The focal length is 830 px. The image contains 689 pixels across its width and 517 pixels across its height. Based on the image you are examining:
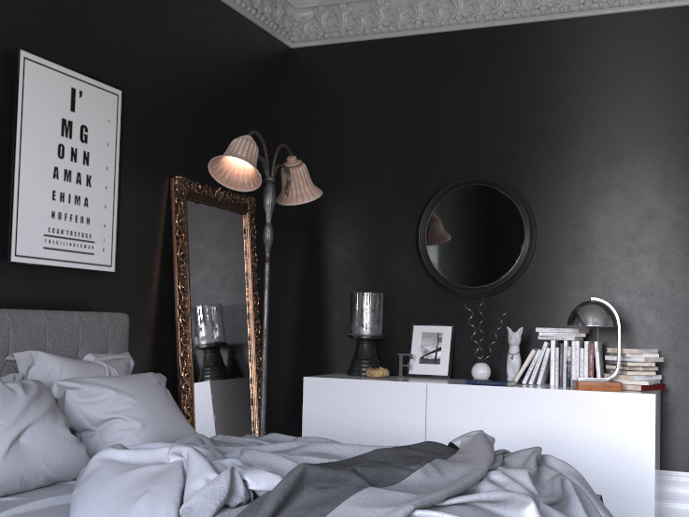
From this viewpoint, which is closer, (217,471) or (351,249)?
(217,471)

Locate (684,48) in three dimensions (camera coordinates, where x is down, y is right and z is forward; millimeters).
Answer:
(-1453, 2350, 5645)

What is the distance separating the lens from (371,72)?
6.61 metres

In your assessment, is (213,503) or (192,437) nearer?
(213,503)

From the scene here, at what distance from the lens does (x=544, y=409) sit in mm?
5186

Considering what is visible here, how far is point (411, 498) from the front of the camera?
2.65 metres

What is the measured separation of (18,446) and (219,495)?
1.02 m

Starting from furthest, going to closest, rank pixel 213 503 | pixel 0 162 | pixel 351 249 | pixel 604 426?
pixel 351 249
pixel 604 426
pixel 0 162
pixel 213 503

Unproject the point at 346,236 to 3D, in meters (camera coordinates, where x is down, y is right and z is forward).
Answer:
(-0.17, 0.02, 6.58)

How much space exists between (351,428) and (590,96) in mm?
2905

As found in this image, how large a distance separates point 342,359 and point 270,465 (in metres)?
3.31

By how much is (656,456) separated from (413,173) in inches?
107

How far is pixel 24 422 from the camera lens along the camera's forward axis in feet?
10.8

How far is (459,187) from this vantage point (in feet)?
20.3

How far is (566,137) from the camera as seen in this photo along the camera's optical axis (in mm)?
5928

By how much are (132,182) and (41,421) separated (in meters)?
2.02

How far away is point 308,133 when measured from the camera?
680 cm

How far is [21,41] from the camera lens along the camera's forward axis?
4.30 metres

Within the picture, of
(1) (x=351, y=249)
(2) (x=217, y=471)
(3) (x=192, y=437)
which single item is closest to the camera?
(2) (x=217, y=471)

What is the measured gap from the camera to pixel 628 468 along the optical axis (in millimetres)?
4945

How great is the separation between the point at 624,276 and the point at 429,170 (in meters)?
1.66

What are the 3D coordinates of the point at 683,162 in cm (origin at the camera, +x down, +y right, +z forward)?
(-66, 233, 558)

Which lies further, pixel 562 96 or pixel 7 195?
pixel 562 96
